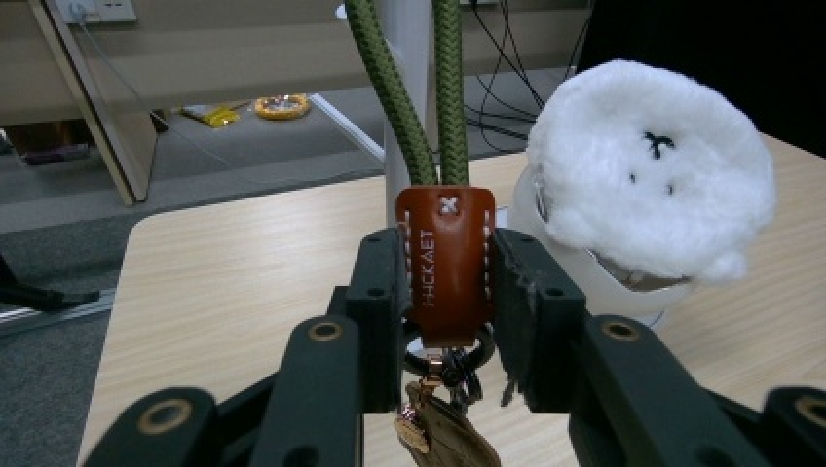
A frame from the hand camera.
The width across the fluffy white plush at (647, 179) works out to 14.8 cm.
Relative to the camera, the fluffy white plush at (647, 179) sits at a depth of 25.6 cm.
